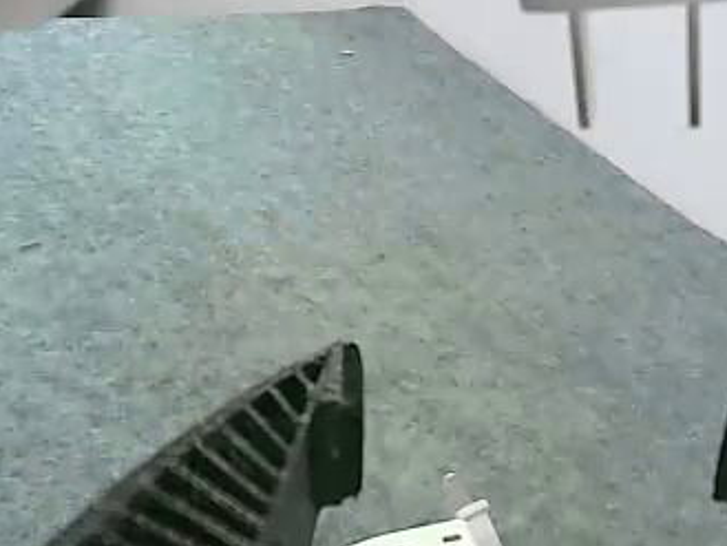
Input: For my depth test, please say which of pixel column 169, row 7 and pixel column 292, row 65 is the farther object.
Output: pixel column 169, row 7
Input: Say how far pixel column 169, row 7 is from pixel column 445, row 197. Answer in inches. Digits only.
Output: 31.1
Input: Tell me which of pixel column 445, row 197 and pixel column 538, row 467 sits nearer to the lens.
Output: pixel column 538, row 467
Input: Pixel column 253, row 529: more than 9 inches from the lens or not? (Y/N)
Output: N.
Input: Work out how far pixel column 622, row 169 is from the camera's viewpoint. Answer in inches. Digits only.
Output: 26.9
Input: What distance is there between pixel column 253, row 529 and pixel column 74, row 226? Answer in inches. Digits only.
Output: 17.0
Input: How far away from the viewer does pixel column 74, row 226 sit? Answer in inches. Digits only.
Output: 19.9
